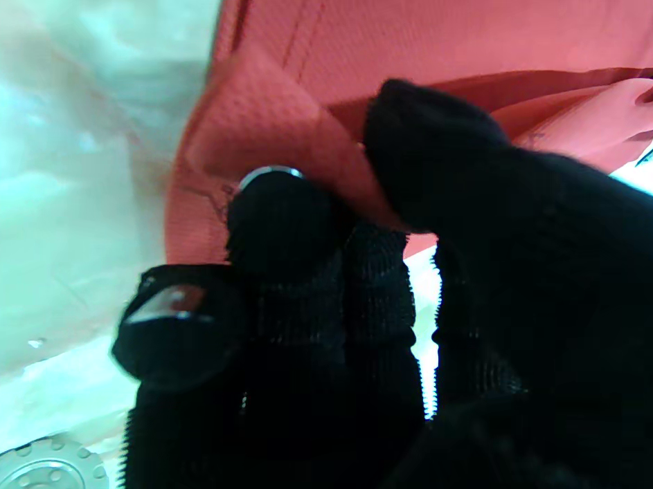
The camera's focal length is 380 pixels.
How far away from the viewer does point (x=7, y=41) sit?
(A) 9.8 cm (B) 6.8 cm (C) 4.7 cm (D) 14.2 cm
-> B
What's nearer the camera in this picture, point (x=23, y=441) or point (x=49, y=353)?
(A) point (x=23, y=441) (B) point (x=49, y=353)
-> B
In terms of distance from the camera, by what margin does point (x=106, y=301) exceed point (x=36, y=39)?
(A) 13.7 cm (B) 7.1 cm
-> B
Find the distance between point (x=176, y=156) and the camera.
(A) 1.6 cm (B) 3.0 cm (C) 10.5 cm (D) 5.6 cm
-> C
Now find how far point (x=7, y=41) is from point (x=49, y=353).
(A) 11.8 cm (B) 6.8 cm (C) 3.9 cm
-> A
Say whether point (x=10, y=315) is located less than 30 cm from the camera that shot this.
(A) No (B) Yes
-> B
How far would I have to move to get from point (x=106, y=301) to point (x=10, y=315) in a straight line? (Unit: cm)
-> 2.6 cm
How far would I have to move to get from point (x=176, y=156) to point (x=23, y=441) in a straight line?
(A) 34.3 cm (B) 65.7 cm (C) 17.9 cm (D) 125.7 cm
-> C
